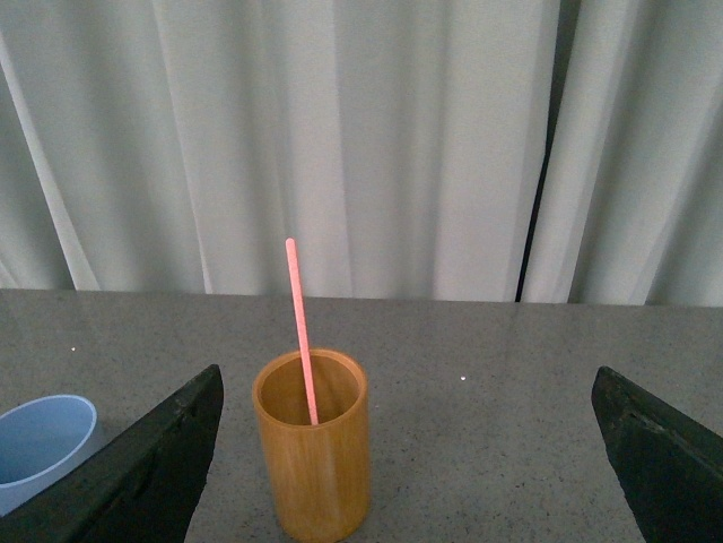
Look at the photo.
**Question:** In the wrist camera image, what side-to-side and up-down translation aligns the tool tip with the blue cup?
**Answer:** 26 cm to the left and 22 cm down, then it's aligned.

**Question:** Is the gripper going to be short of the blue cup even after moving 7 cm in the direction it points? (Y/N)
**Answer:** Y

